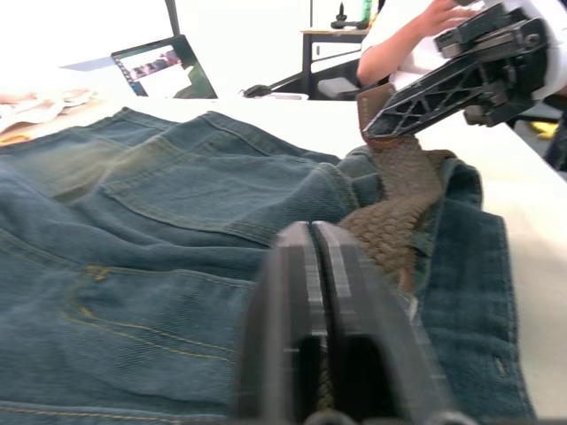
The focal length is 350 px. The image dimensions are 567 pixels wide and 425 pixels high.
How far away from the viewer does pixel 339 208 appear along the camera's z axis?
222 millimetres

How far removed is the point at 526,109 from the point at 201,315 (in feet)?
0.671

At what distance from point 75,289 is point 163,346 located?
6.2cm

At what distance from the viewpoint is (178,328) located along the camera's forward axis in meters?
0.157

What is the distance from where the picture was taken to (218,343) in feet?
0.495

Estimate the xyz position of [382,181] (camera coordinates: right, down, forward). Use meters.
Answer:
(0.065, -0.020, 0.228)

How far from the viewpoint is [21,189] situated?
250mm

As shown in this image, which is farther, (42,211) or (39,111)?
(39,111)

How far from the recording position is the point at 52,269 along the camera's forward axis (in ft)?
0.622

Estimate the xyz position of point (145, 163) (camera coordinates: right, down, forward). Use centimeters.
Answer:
(-12.6, -4.5, 32.1)

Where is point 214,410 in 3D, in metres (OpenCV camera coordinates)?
(-0.025, 0.074, 0.129)

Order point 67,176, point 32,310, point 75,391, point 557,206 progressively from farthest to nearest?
1. point 67,176
2. point 557,206
3. point 32,310
4. point 75,391

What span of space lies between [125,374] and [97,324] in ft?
0.098

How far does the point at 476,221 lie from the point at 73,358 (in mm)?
216

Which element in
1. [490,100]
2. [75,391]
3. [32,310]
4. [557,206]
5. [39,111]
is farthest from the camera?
[39,111]

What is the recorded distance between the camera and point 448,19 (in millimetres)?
703

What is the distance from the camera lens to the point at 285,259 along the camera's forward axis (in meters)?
0.072

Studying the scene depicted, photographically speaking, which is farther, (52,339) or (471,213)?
(471,213)

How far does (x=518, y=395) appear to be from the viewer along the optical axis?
126 mm

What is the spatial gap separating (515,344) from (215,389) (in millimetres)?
124

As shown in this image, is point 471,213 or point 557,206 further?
point 557,206

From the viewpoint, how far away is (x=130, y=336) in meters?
0.153

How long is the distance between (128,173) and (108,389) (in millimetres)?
205
